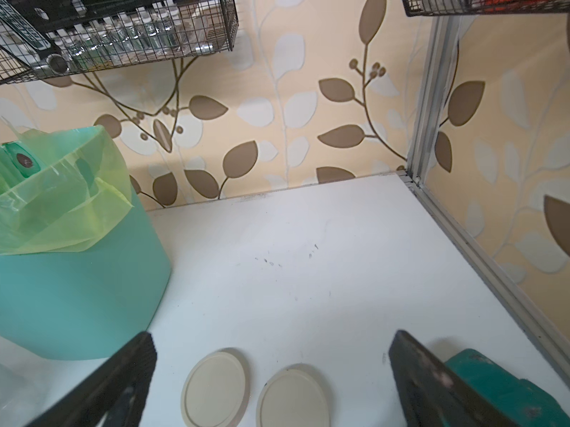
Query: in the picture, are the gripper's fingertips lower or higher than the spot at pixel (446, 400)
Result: higher
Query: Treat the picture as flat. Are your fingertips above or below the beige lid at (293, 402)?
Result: above
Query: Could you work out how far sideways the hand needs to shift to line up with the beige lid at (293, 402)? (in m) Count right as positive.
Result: 0.026
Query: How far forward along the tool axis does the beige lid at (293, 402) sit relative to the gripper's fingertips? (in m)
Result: 0.090
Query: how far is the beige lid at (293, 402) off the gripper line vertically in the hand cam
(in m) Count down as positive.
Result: 0.219
